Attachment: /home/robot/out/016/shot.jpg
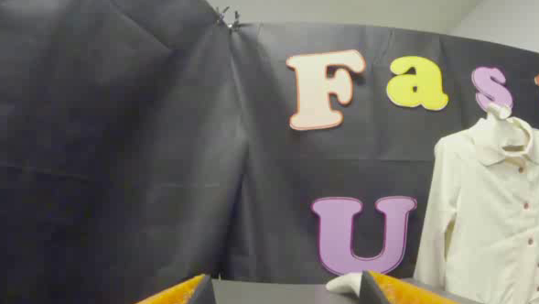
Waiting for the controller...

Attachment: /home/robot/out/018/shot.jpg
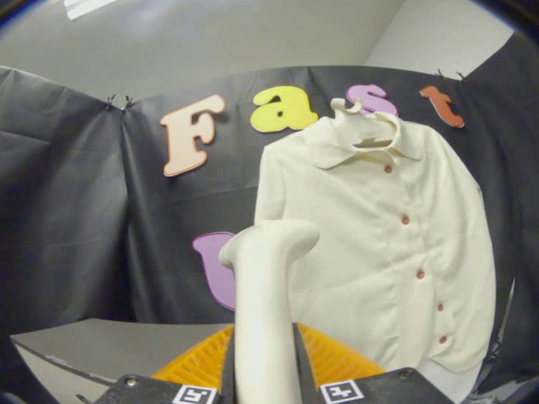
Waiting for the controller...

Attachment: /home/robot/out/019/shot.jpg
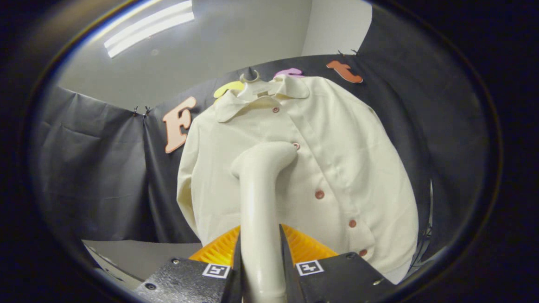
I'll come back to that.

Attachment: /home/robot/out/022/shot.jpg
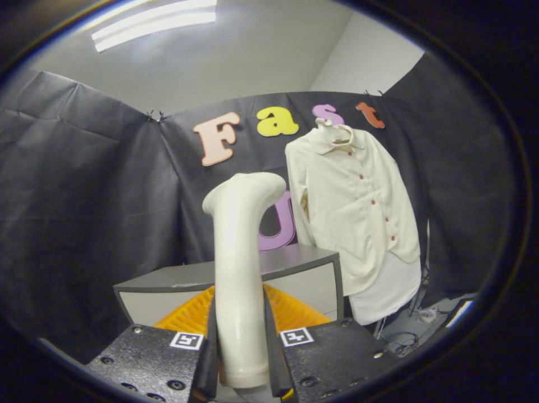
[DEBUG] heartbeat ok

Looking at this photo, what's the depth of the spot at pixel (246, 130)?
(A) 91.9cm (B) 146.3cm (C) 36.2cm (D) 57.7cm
(A) 91.9cm

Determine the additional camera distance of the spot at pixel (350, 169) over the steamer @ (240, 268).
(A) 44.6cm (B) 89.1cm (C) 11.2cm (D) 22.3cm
(A) 44.6cm

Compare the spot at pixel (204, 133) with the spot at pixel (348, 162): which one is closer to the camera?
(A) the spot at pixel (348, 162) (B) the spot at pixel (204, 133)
(A) the spot at pixel (348, 162)

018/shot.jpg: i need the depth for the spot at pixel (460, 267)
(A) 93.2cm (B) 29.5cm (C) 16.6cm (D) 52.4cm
(B) 29.5cm

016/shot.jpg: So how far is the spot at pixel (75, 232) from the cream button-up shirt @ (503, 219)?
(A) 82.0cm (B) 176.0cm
(A) 82.0cm

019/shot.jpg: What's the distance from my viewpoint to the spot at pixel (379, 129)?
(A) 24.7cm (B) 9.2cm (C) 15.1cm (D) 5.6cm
(A) 24.7cm

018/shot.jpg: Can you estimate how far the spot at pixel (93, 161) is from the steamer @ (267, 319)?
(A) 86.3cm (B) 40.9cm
(A) 86.3cm

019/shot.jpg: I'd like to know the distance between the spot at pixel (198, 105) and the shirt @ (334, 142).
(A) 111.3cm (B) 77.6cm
(B) 77.6cm

